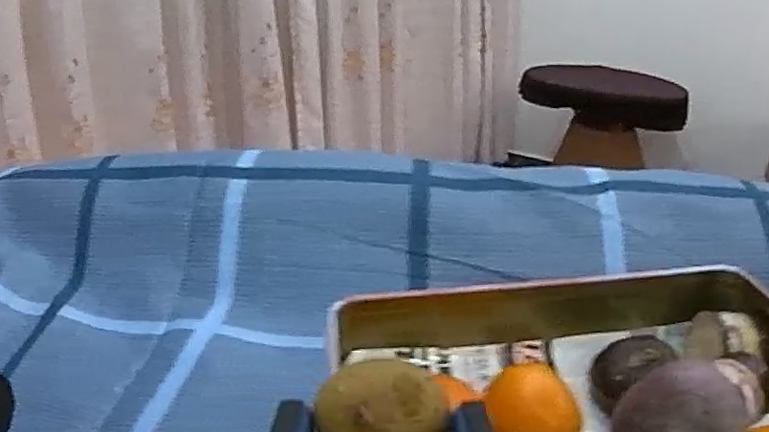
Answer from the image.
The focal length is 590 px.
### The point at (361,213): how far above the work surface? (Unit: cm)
4.0cm

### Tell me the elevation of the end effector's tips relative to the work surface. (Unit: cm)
7.4cm

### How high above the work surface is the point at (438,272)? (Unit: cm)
1.6cm

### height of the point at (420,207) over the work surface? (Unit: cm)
4.3cm

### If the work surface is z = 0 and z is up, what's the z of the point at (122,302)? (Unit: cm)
0.0cm

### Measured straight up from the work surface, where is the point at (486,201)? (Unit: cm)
4.6cm

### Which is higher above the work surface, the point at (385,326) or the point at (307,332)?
the point at (385,326)

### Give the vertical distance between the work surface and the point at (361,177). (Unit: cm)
5.4cm

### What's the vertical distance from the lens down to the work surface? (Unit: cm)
17.0cm

